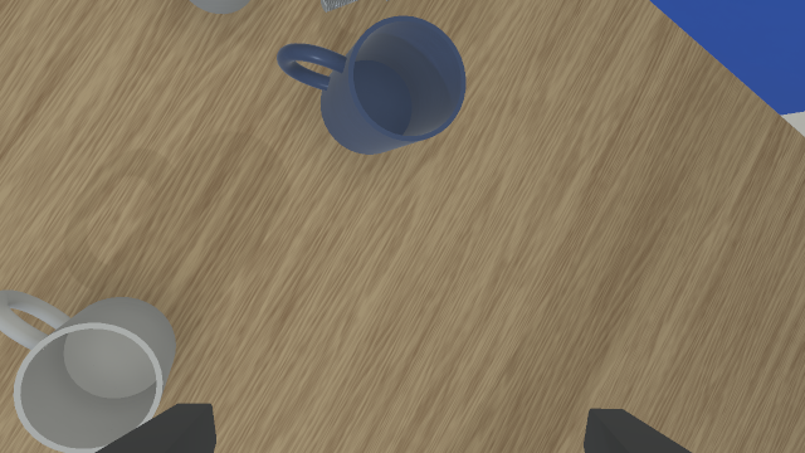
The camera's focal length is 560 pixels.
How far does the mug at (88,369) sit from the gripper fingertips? Approximately 30.9 cm.
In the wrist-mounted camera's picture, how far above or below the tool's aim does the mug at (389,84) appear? Around 3.7 cm up, I think.
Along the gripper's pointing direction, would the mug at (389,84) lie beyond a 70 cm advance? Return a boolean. False
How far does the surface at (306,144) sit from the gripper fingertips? Something like 29.7 cm.
